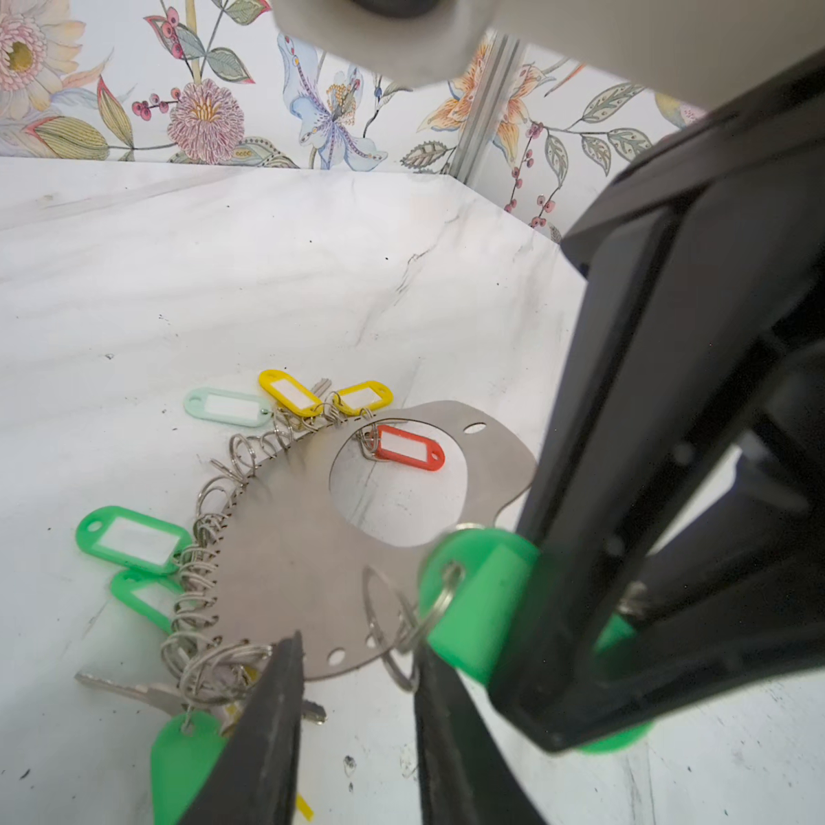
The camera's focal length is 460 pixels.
> If the yellow tag located at (277,382) and the stiff green tag located at (144,591) traded places, would the yellow tag located at (277,382) then be on the right or left of the stiff green tag located at (144,591) in the photo?
left
> Suppose a half-photo thumbnail must exclude the stiff green tag located at (144,591). Which half, right or left, should it show?
right
> If both were identical tools, which would look larger to this wrist camera, the red tag located at (400,445) or the stiff green tag located at (144,591)?
the stiff green tag
> Reading the photo as a north-up map, which of the red tag located at (400,445) or the stiff green tag located at (144,591) would you reach first when walking in from its southern edge?
the stiff green tag
> Making a collage where they overlap and the real depth order is kept, which of the red tag located at (400,445) or the stiff green tag located at (144,591) goes behind?
the red tag
> Suppose a fan blew on the yellow tag located at (277,382) from the side that faces away from the centre of the picture. Which way would it get pushed, left or right?
right
